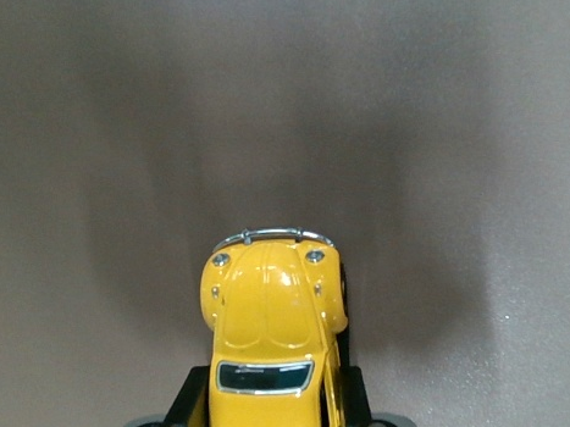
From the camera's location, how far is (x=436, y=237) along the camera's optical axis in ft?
0.50

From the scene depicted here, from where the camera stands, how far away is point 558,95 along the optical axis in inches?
5.56

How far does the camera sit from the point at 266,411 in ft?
0.44

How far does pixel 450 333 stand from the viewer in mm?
154

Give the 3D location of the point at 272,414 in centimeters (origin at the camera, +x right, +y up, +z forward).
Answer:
(-0.3, -5.7, 13.4)

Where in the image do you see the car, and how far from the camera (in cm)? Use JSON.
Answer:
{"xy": [269, 349], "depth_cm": 14.2}

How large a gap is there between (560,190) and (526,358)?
0.06m

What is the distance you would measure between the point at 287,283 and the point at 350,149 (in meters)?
0.05

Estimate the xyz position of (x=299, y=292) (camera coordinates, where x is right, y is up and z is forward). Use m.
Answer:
(0.005, -0.024, 0.143)

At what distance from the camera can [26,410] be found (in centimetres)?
19.4

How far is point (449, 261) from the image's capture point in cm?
15.2

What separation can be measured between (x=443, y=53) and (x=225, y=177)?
0.08 m

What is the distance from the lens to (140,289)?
0.18 m

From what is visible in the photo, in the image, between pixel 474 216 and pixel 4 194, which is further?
pixel 4 194

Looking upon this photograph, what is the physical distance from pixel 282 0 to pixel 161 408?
0.503 feet

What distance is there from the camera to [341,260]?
0.524 ft

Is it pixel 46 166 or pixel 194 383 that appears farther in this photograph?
pixel 46 166
